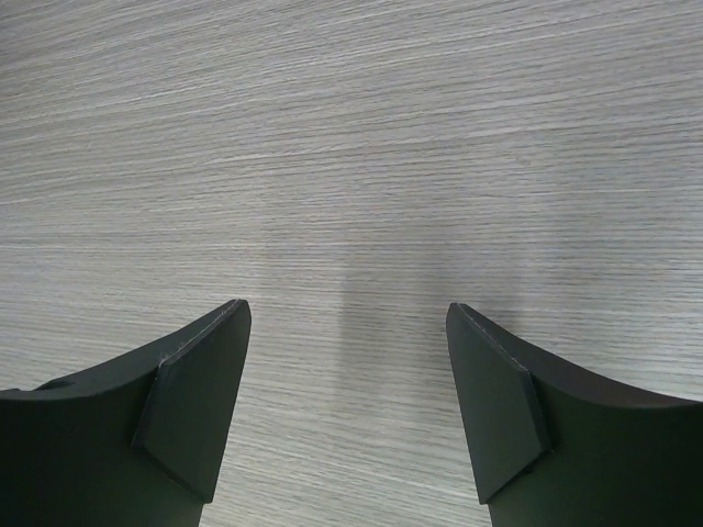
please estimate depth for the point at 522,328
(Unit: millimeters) roughly 193 millimeters
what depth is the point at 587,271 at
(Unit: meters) roughly 0.186 meters
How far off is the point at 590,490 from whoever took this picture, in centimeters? roughly 6.4 centimeters
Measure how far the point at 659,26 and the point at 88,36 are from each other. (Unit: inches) roughly 14.6 inches
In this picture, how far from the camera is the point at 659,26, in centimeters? roughly 18.6 centimeters
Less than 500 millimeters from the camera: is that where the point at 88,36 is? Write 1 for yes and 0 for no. 1
